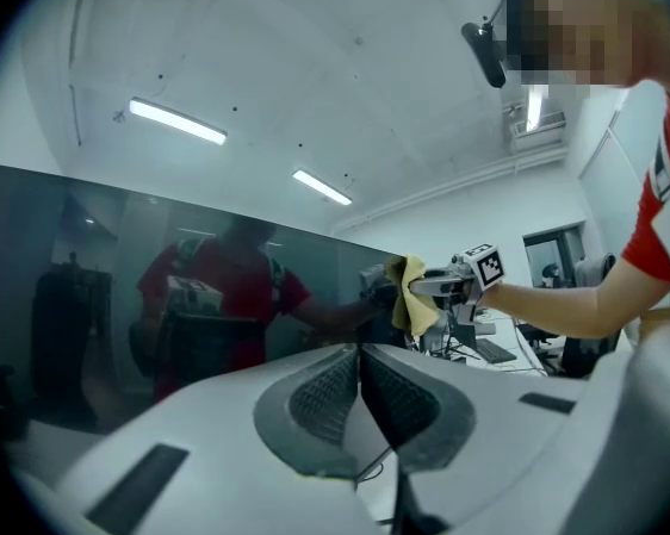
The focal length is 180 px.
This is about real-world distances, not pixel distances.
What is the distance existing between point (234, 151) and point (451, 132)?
348.3 cm

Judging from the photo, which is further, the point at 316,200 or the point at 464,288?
the point at 316,200

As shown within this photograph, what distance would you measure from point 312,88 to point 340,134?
0.797m

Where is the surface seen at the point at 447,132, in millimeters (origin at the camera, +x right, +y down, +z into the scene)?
(1742, -2126, 2054)

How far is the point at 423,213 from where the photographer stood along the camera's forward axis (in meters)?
3.096

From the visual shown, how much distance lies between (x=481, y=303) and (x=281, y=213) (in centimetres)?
394.8

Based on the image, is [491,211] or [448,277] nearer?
[448,277]

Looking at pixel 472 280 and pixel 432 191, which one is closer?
pixel 472 280

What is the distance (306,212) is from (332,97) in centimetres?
271.5

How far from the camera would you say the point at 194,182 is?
8.362 feet

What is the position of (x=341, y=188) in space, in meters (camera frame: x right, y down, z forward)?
(0.117, -1.643, 3.538)

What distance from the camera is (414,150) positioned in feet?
8.197

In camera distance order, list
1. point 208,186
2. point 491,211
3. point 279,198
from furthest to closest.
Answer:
1. point 279,198
2. point 208,186
3. point 491,211

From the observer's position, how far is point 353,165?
291.4cm

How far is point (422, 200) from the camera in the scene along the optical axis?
311.1 cm

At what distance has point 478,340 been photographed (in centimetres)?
99.1

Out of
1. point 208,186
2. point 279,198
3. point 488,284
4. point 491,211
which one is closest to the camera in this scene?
point 488,284

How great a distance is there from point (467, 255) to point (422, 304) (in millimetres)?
137

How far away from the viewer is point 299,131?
7.246ft

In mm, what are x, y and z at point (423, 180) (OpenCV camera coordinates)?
(1817, -1799, 3182)

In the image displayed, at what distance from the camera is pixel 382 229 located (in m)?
3.694

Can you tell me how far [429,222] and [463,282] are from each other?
3.220 m

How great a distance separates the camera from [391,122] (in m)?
2.021
